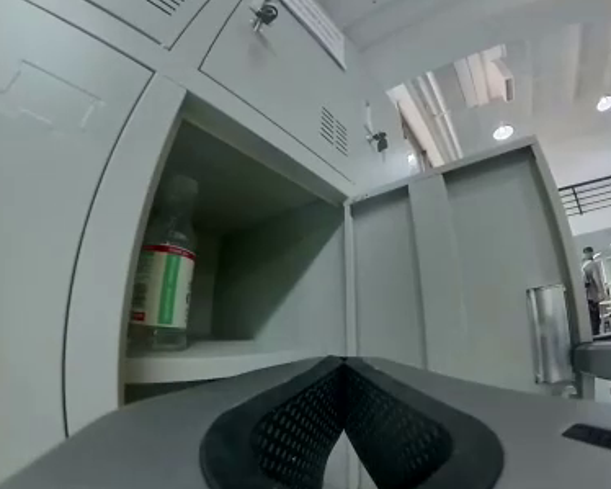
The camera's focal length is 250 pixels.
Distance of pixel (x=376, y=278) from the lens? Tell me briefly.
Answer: The camera is separated from pixel (x=376, y=278) by 31.9 cm.
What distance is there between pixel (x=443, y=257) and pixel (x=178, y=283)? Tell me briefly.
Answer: The distance from pixel (x=443, y=257) to pixel (x=178, y=283) is 30.9 cm.
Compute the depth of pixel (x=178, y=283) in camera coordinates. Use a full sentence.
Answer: Seen from the camera, pixel (x=178, y=283) lies at a depth of 25.3 cm.
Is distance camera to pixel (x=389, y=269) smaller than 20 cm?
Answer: No
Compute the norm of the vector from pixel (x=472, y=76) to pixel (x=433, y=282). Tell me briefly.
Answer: Pixel (x=472, y=76) and pixel (x=433, y=282) sit about 528.7 cm from each other.
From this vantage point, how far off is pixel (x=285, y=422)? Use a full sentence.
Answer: As far as I can tell, pixel (x=285, y=422) is 7.1 cm from the camera.
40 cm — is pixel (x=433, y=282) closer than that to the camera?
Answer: Yes
